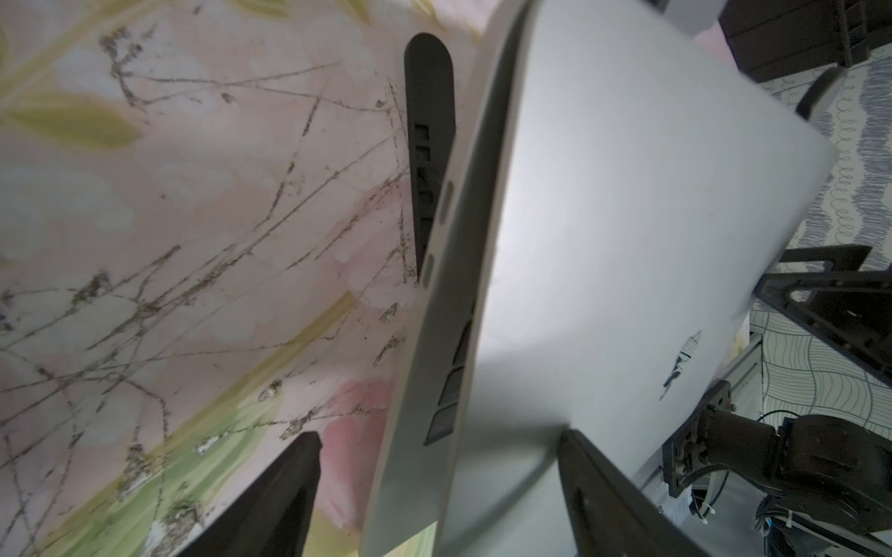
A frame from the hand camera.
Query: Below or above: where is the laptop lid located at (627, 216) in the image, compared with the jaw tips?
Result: above
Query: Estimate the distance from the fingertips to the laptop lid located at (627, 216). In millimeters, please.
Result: 79
